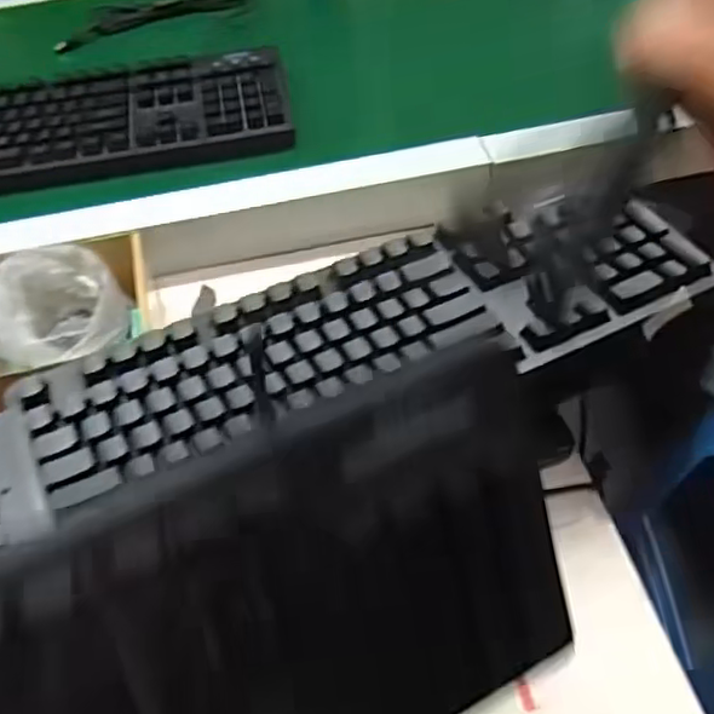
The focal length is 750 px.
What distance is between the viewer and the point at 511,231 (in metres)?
0.518

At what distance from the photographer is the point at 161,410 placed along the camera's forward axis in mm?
430

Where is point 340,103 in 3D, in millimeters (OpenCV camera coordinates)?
(-26, -380, 1120)

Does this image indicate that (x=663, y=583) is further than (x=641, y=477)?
No

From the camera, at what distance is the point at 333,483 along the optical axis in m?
0.237

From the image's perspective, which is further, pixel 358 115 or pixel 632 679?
pixel 358 115

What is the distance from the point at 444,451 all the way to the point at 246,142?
20.44 inches

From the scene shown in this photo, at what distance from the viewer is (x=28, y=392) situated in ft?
1.443

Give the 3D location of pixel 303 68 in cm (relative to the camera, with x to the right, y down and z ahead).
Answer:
(-7.9, -42.1, 108.4)

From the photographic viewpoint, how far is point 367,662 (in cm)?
25.5

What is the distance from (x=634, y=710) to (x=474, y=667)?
238 millimetres

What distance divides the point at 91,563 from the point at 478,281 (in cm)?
34.0

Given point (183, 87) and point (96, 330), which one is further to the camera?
point (183, 87)

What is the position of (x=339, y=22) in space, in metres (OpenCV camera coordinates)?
(-0.026, -0.476, 1.060)

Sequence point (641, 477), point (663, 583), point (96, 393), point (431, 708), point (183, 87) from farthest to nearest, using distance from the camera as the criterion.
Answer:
1. point (641, 477)
2. point (663, 583)
3. point (183, 87)
4. point (96, 393)
5. point (431, 708)

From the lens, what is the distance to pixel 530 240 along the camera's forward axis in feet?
1.678

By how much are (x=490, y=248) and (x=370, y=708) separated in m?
0.326

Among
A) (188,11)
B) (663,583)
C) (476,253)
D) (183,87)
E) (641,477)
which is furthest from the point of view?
(641,477)

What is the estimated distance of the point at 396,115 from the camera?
1136mm

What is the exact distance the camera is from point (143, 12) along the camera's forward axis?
0.834m

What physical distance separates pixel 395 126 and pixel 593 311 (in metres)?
0.749

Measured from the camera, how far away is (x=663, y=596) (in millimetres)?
1040

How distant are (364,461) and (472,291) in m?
0.267
